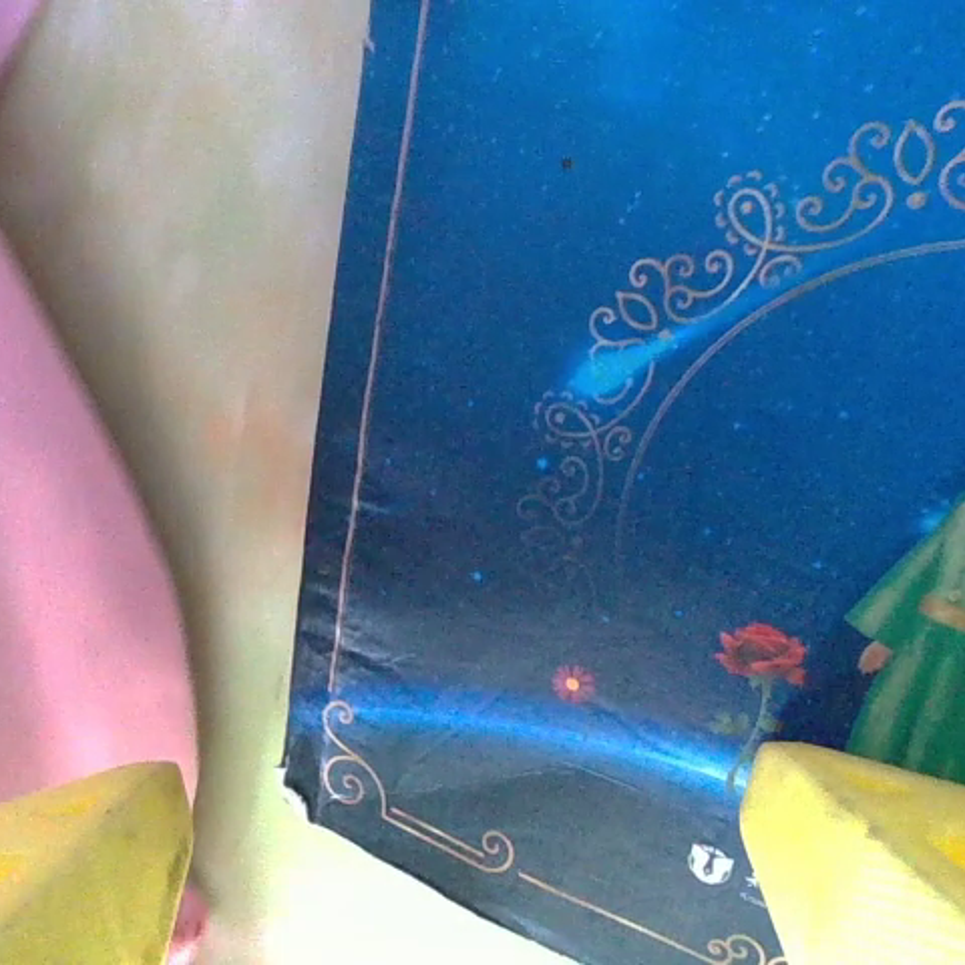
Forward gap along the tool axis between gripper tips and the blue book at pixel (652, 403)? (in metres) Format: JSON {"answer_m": 0.018}
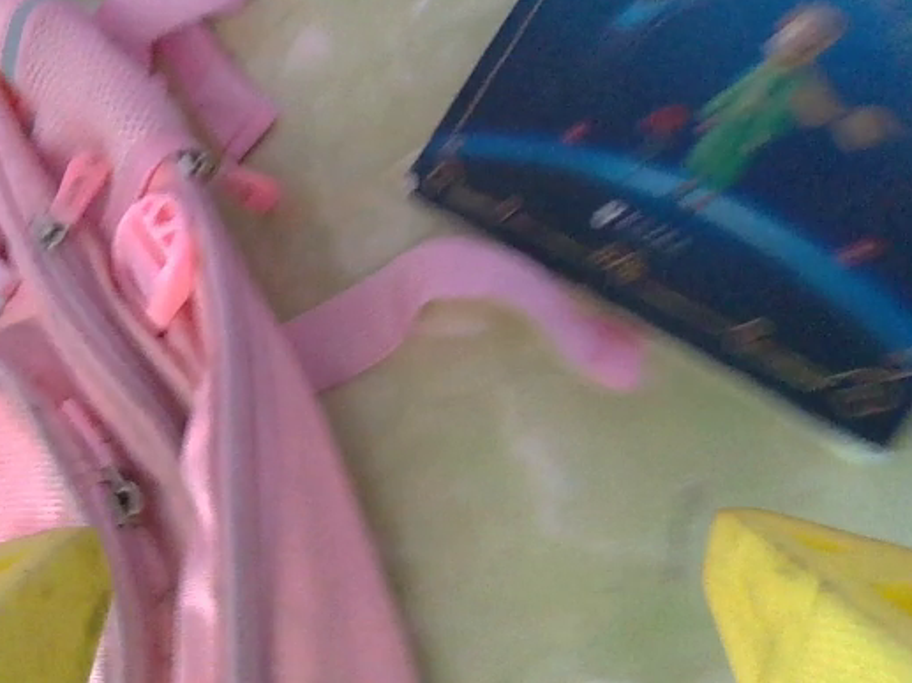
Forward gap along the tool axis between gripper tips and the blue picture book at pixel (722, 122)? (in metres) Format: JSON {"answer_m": 0.108}
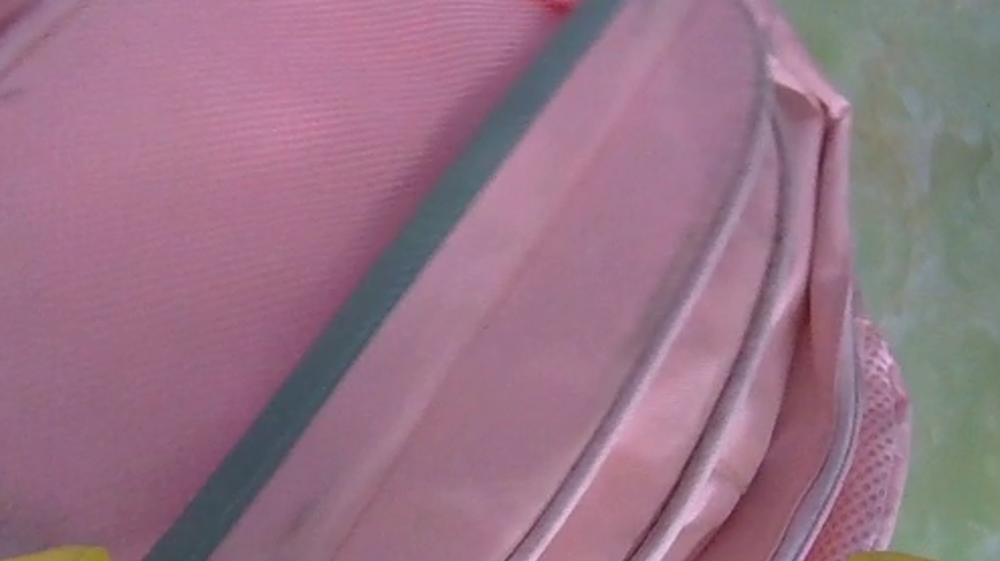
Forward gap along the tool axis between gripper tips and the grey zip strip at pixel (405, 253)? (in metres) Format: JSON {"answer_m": 0.082}
